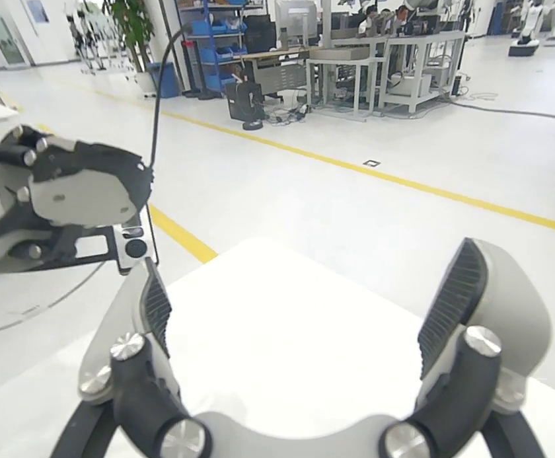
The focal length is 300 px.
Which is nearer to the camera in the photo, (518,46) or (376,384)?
(376,384)

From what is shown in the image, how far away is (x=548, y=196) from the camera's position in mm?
1820

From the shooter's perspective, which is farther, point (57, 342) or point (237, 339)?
point (57, 342)

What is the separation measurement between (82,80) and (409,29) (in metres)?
5.613

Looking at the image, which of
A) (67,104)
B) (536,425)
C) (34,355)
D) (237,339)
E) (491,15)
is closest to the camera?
(536,425)

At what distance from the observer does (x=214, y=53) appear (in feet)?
14.777

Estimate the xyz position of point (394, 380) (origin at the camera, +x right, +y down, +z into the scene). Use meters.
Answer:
(0.147, 0.189, 0.350)

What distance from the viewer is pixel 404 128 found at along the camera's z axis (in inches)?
125.51

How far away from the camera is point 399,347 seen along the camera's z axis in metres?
0.386

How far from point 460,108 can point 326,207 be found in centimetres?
289.9

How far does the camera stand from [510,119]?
312.2cm

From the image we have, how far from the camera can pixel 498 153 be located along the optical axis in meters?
2.448

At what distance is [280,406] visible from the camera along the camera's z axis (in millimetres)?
344

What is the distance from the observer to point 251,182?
7.876 feet

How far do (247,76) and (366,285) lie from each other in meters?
3.476

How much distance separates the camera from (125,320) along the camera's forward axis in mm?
91

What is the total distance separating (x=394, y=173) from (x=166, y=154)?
2.206m

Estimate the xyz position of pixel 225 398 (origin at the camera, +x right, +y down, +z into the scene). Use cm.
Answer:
(-6.2, 20.9, 35.9)

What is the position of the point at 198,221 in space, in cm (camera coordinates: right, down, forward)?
(-51.0, -4.3, 198.7)

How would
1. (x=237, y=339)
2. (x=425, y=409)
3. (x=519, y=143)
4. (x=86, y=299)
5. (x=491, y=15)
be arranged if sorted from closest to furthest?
(x=425, y=409) → (x=237, y=339) → (x=86, y=299) → (x=519, y=143) → (x=491, y=15)

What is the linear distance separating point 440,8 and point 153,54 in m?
4.282

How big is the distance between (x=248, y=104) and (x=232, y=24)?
5.760ft

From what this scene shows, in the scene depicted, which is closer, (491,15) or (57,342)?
(57,342)
